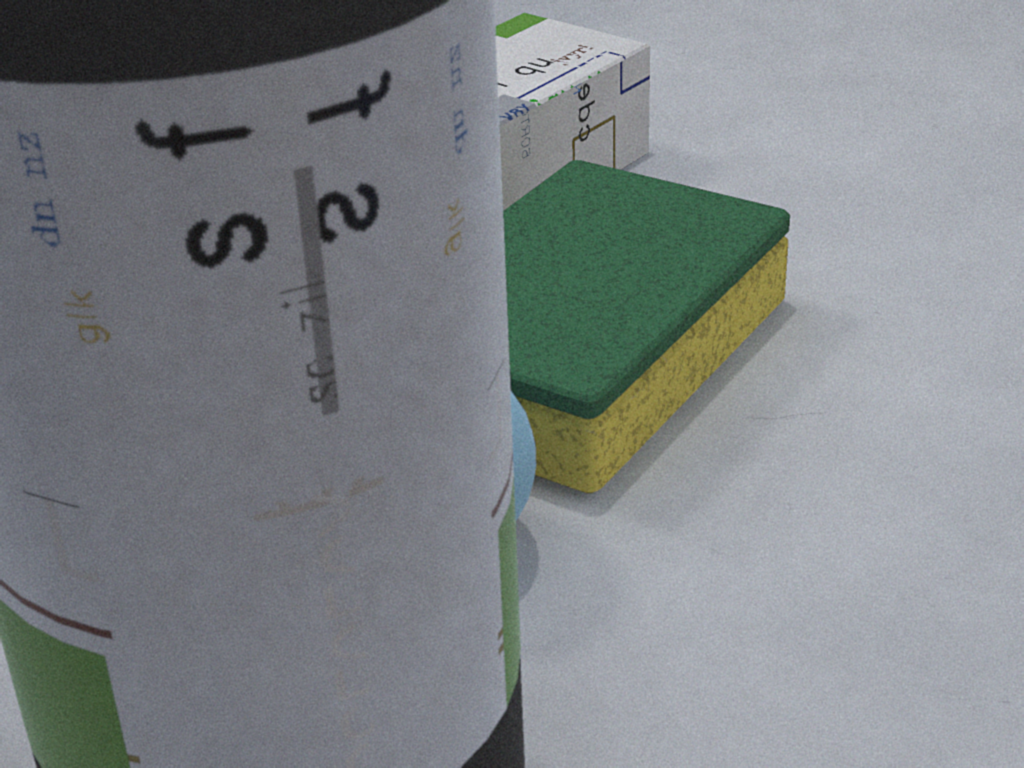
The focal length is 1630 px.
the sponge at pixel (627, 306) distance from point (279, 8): 0.211 m.
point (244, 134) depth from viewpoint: 0.166 m.
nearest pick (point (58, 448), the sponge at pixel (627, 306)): Point (58, 448).
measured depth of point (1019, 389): 0.378 m.
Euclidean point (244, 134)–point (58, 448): 0.046 m.
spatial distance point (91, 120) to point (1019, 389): 0.270 m.
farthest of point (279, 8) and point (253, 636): Point (253, 636).
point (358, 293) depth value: 0.182 m.
